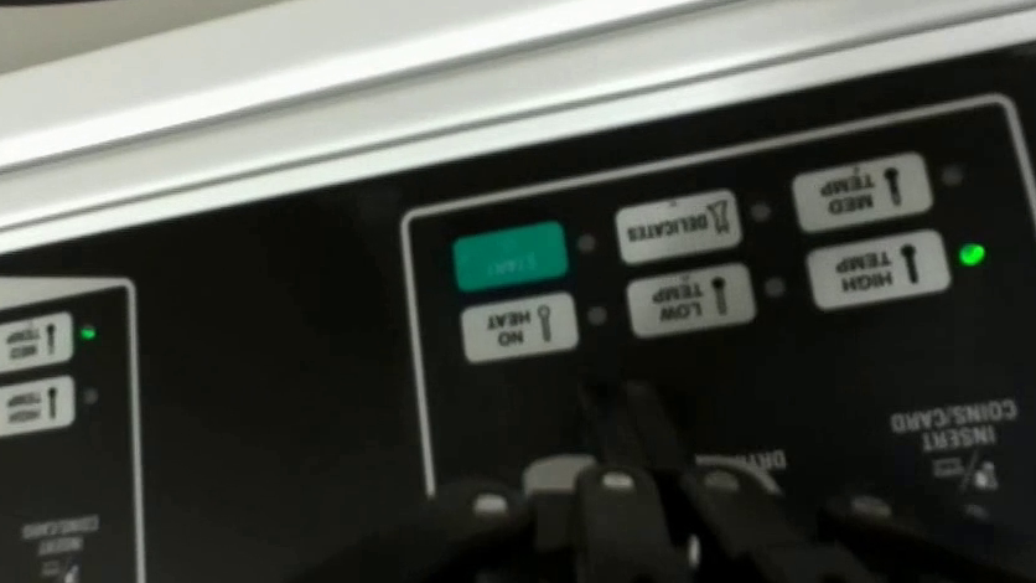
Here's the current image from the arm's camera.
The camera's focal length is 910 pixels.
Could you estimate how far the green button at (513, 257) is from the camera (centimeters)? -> About 19.1 centimeters.
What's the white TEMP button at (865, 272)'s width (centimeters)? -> About 1.2 centimeters.
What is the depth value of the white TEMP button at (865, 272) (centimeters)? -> About 17.3 centimeters.
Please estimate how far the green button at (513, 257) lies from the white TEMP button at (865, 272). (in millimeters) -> About 68 millimeters.
